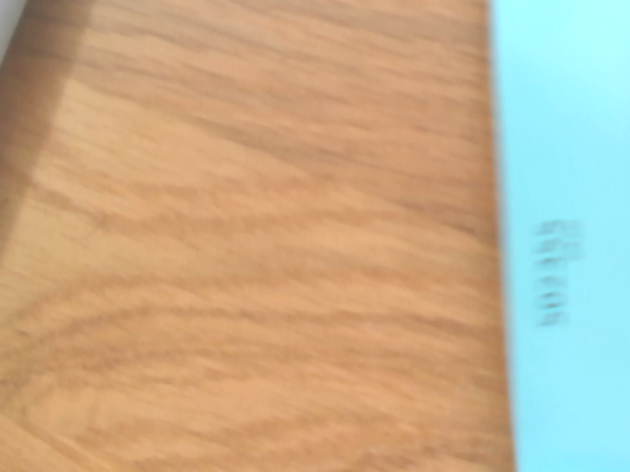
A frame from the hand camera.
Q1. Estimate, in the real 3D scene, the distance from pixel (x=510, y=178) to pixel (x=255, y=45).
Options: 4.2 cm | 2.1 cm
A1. 4.2 cm

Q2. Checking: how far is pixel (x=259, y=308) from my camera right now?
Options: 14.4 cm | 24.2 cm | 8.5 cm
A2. 14.4 cm

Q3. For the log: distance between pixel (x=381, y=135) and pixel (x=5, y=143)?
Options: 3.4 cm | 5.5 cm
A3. 5.5 cm

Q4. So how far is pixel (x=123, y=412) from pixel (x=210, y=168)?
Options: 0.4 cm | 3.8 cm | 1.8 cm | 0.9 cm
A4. 3.8 cm

